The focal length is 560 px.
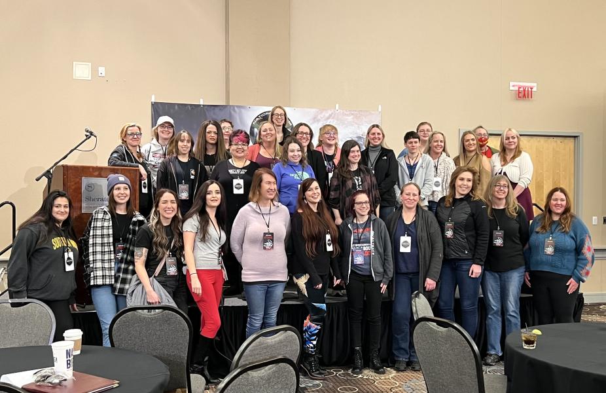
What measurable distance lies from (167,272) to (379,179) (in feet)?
7.00

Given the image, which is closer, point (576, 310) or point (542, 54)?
point (576, 310)

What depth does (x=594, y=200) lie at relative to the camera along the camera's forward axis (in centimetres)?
809

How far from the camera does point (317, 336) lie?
4.38 meters

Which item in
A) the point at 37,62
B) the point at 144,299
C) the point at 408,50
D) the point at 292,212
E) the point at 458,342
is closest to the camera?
the point at 458,342

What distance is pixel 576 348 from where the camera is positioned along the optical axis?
2.88m

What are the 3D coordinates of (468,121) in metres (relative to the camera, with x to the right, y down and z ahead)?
(2.28, -1.03, 7.78)

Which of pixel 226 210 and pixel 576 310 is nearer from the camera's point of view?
pixel 226 210

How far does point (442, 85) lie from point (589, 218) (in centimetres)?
288

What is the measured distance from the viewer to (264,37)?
705 cm

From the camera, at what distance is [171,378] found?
2820mm

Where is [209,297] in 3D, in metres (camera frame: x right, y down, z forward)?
(-0.67, 0.71, 4.01)

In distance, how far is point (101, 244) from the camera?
12.8ft

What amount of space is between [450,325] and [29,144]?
547 cm

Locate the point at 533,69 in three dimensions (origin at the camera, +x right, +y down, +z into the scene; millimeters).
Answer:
(3258, -1803, 7988)

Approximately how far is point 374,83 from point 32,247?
16.7 feet

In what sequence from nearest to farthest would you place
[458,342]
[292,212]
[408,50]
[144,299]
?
[458,342] → [144,299] → [292,212] → [408,50]

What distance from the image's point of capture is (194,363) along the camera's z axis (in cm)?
412

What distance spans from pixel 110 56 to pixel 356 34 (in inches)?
124

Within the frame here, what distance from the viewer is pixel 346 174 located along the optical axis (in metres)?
4.77

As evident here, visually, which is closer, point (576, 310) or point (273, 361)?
point (273, 361)

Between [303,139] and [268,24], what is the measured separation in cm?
269

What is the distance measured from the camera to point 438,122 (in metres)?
7.68
